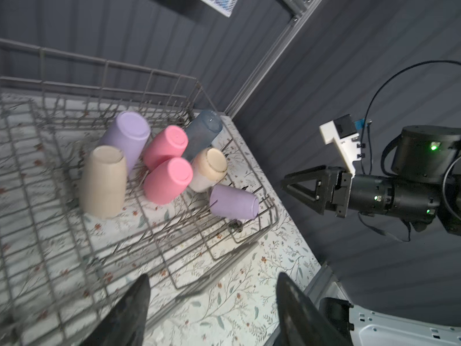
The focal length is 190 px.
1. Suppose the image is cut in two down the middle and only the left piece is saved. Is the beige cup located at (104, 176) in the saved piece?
yes
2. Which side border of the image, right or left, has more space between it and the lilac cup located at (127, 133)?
right
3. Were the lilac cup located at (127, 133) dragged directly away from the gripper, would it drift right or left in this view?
left
